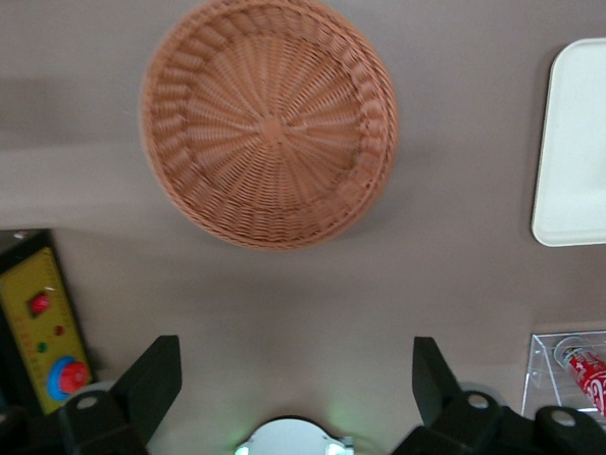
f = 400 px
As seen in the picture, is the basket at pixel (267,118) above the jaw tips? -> Yes
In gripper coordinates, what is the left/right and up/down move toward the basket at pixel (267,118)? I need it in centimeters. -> Left: 6 cm; up: 12 cm
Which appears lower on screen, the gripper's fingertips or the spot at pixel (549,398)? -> The spot at pixel (549,398)
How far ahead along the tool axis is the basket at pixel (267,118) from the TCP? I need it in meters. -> Approximately 0.35 m
